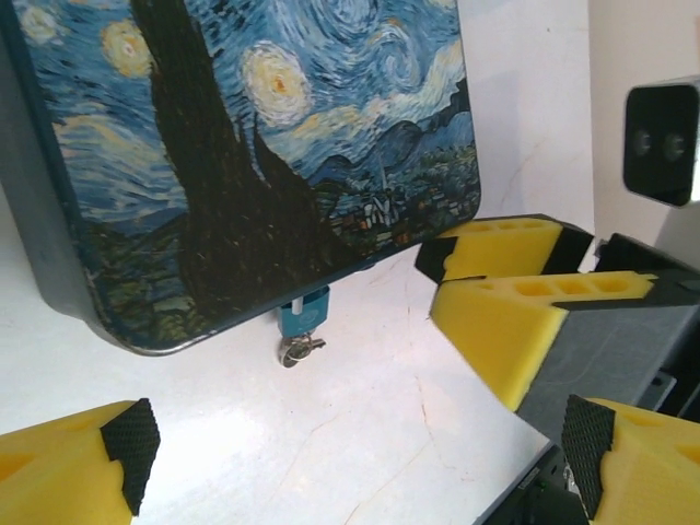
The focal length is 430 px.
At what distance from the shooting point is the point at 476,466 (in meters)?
0.360

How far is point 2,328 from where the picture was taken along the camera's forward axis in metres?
0.135

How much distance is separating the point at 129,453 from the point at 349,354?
17.2 cm

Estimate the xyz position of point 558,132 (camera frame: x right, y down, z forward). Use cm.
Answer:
(24.3, -15.1, 50.0)

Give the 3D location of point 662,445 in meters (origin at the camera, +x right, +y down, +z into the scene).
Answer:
(0.050, 0.029, 0.068)

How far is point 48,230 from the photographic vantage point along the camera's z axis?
0.334ft

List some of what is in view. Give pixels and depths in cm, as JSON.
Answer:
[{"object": "key", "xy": [293, 349], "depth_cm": 21.7}]

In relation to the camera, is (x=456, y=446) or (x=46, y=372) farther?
(x=456, y=446)

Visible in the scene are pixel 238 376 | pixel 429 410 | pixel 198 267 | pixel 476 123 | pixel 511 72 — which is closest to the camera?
pixel 198 267

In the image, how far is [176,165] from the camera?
0.101 m

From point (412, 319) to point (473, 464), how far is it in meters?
0.154

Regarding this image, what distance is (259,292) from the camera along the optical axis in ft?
0.396

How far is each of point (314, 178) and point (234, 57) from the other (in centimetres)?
4.0

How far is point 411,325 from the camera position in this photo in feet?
0.963

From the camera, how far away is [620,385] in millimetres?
126

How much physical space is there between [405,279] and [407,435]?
10.6 centimetres

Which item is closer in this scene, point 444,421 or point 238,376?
point 238,376

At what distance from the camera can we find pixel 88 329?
0.153 meters
